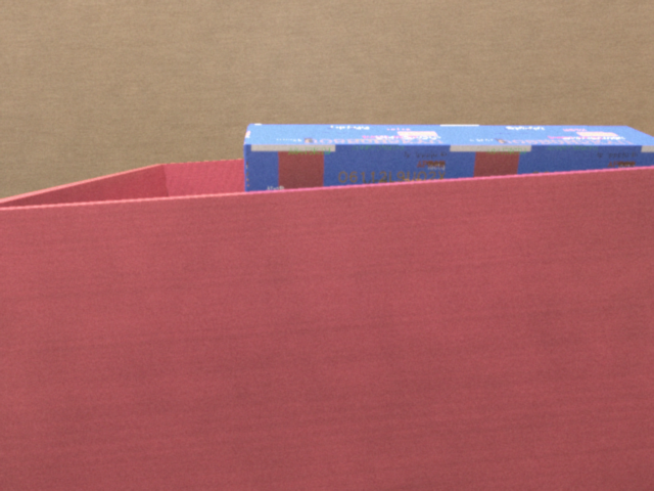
Along the viewing direction, how far away is the spot at (415, 340)? about 0.25 m
Tell me if the spot at (95, 423) is nearer to the camera than 0.42 m. (Y/N) Y
Find the distance between the spot at (414, 174) and the camera. about 0.26 m
What distance is the spot at (103, 227) from the camera at? about 0.23 m
So how far away from us is the spot at (638, 179) in this picture? about 0.24 m
